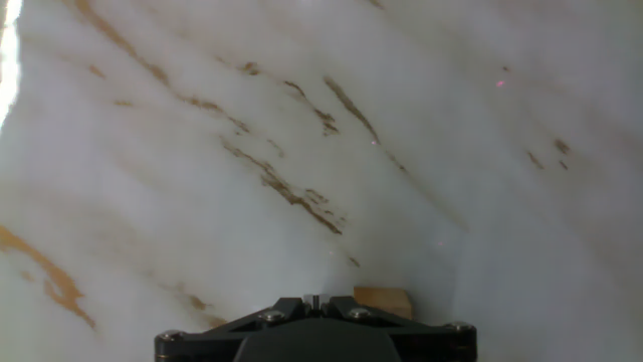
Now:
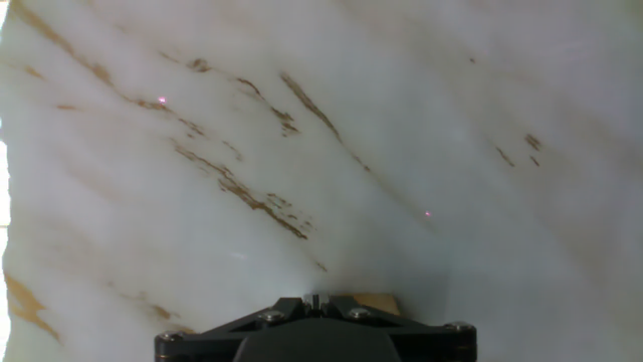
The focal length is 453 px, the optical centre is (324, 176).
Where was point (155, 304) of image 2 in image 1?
[191, 294]
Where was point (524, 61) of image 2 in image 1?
[551, 73]
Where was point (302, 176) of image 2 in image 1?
[340, 174]
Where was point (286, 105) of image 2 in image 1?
[329, 106]
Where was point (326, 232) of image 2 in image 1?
[361, 229]
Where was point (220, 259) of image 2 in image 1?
[258, 253]
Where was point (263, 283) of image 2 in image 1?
[298, 277]
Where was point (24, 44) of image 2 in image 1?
[90, 44]
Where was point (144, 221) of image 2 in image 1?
[188, 213]
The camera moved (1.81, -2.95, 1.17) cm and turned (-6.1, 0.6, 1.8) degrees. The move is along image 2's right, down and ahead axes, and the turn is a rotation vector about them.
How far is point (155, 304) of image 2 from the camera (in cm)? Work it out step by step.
Match in image 1: (191, 294)
Lens distortion: small
With the camera's turn undone = (191, 294) rotated by (6.1, -0.6, -1.8) degrees = (192, 248)
Disparity in y = 248 - 304 = -56 px
Pixels from centre = 248 - 176 = 72 px
Depth = (focal length * move down - pixels from centre * move ahead) / disparity = (453 * (-2.95) - 72 * 1.17) / (-56) = (-1336.35 - 84.24) / (-56) = -1420.59 / (-56) = 25.4 cm
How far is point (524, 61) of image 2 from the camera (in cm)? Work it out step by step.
Match in image 1: (551, 73)
Lens distortion: small
With the camera's turn undone = (551, 73) rotated by (6.1, -0.6, -1.8) degrees = (548, 14)
Disparity in y = 14 - 61 = -47 px
Pixels from centre = 14 - 176 = -162 px
Depth = (focal length * move down - pixels from centre * move ahead) / disparity = (453 * (-2.95) - (-162) * 1.17) / (-47) = (-1336.35 - (-189.54)) / (-47) = -1146.81 / (-47) = 24.4 cm
